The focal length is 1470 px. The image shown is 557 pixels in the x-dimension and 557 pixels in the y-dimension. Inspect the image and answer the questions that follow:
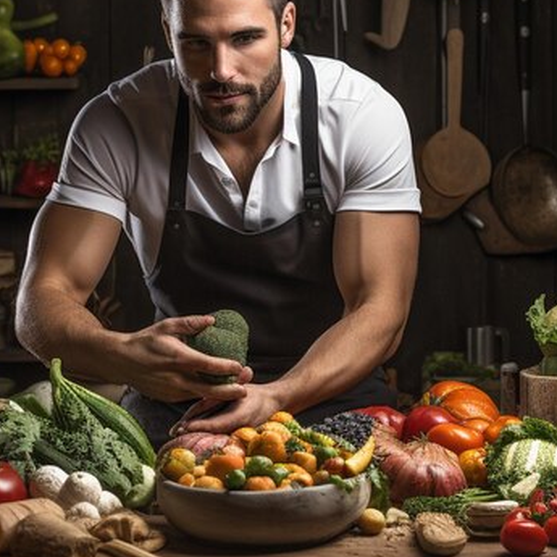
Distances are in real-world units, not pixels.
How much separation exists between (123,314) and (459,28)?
5.06 feet

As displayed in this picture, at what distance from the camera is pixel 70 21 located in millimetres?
5108

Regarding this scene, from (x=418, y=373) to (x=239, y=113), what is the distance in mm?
2788

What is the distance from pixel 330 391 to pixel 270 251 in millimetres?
464

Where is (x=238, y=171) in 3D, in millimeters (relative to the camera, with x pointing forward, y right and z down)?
(2917, -80, -211)

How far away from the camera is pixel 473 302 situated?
525 cm

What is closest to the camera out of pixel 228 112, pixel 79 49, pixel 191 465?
pixel 191 465

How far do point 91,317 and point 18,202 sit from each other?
2.31m

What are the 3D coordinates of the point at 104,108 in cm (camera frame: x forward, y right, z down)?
(292, -35, -34)

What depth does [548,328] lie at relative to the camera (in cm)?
239

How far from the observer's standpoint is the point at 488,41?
5.12 meters

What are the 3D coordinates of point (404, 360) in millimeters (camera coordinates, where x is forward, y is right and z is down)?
(5269, 448, 293)

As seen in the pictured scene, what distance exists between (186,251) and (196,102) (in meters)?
0.37

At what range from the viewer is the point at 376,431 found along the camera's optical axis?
226cm

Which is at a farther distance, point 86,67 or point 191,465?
point 86,67

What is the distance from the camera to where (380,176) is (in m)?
2.85

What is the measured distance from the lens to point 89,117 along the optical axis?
292 cm

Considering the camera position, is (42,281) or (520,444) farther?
(42,281)

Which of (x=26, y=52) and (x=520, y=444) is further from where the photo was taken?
(x=26, y=52)

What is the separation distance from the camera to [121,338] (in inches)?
94.2

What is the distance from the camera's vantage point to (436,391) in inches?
105

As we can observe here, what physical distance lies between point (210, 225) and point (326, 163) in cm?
26

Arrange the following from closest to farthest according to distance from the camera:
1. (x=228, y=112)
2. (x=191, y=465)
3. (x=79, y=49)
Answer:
1. (x=191, y=465)
2. (x=228, y=112)
3. (x=79, y=49)
